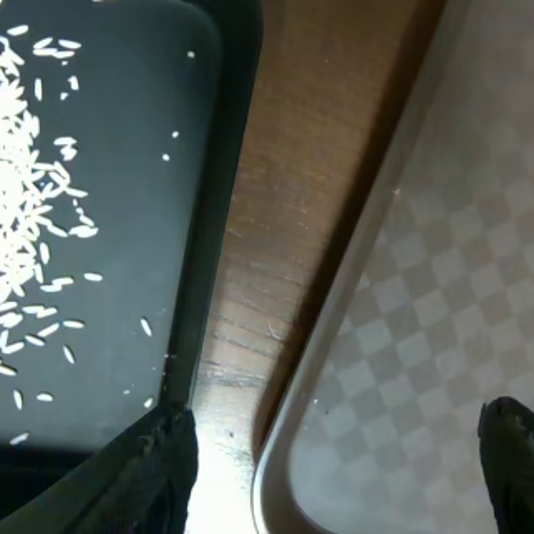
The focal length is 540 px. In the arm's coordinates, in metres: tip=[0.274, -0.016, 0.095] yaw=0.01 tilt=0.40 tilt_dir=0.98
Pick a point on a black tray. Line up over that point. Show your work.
Black tray: at (155, 92)
Going straight down, the gripper lands at: (262, 292)
Offset right in the picture: about -0.036 m
Offset up in the picture: about 0.069 m
Picture right, in the arm's axes = (cos(yaw), sin(yaw)) = (cos(0.01), sin(0.01)) = (1.000, 0.010)
Picture up, in the arm's axes = (-sin(yaw), cos(yaw)) = (-0.010, 1.000)
Move = offset right * picture right + offset up * picture up = -0.036 * (1.000, 0.010) + 0.069 * (-0.010, 1.000) = (-0.037, 0.069) m
New position = tip + move = (0.274, -0.016) + (-0.037, 0.069) = (0.237, 0.053) m
Distance to move = sqrt((-0.037)^2 + 0.069^2) = 0.078 m
Already lined up (within 0.02 m)? 0.078 >= 0.02, so no
